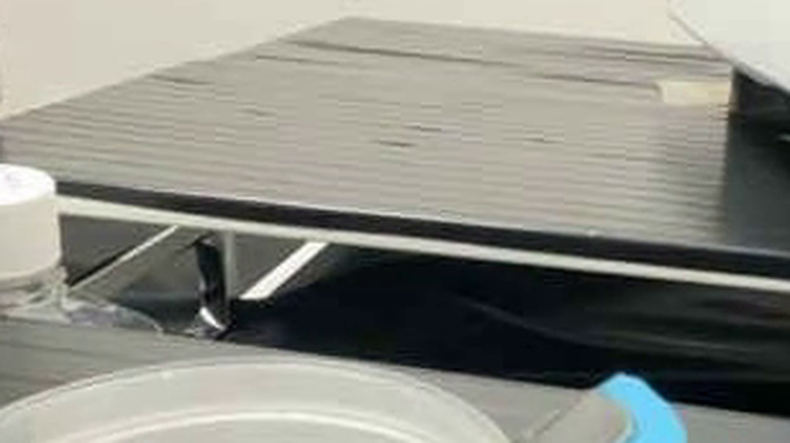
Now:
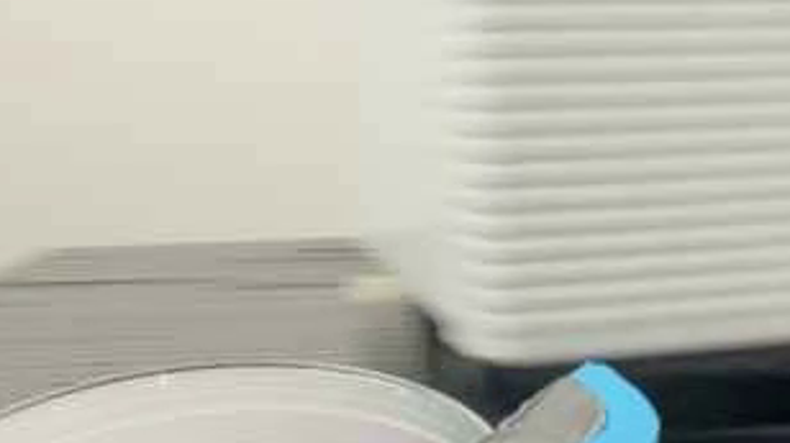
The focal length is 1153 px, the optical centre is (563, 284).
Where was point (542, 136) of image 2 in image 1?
out of view
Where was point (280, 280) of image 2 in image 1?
[582, 74]
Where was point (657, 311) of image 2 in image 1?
out of view
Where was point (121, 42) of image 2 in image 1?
out of view
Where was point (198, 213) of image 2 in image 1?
[489, 0]
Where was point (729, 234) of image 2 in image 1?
out of view
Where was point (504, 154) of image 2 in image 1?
out of view
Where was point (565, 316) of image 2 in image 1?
out of view
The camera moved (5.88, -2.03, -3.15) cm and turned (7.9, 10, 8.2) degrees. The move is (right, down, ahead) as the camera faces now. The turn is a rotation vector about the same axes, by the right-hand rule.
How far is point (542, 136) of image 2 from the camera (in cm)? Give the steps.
Same point in image 1: out of view, so can't triangulate
Depth by eye ≈ 33.3 cm
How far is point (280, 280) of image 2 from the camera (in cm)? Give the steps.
Same point in image 1: (582, 74)
Lens distortion: small
Without the rotation = (582, 74) rotated by (-7.9, -10, -8.2) degrees = (362, 247)
Disparity in x = 362 - 280 = 82 px
Pixels from centre = 362 - 563 = -201 px
Depth = (focal length * move right - pixels from centre * move ahead) / disparity = (1153 * 5.88 - (-201) * (-3.15)) / 82 = (6779.64 - 633.15) / 82 = 6146.49 / 82 = 75.0 cm
